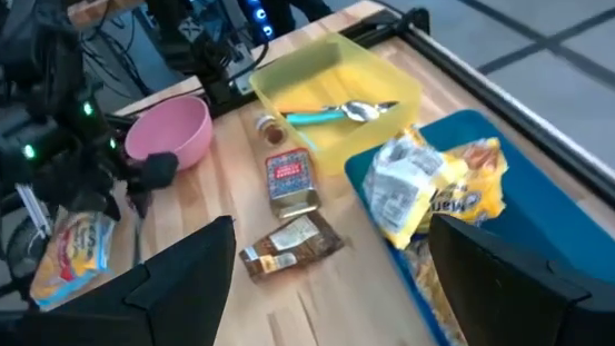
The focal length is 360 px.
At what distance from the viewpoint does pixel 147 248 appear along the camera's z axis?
21.22 inches

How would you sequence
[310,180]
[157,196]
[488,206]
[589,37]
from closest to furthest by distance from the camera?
[488,206] → [310,180] → [157,196] → [589,37]

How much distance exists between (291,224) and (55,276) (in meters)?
0.33

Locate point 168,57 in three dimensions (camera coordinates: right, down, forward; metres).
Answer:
(-0.231, -0.192, 0.598)

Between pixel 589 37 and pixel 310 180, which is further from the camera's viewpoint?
pixel 589 37

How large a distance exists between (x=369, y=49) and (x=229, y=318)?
0.55 metres

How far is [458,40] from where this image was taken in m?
1.99

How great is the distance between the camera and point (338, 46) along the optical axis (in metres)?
0.69

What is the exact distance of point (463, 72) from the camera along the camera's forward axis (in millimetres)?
587

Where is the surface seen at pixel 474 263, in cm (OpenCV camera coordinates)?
(4.2, 2.3, 9.2)

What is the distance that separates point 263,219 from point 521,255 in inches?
17.84

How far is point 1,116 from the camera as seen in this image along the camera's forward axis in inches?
14.74

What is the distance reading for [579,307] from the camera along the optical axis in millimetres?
62

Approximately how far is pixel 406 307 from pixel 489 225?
0.14 meters

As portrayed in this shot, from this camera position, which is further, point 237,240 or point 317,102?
point 317,102

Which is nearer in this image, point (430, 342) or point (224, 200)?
point (430, 342)

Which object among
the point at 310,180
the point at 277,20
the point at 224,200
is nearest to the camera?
the point at 310,180

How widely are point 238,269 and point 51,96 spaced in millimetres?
293

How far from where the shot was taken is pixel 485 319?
3.47 inches

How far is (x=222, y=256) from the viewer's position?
0.302 ft

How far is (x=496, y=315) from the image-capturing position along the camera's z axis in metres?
0.08

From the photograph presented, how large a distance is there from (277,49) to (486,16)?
1776 mm

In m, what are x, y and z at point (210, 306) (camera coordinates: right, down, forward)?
(-0.023, 0.032, 0.086)
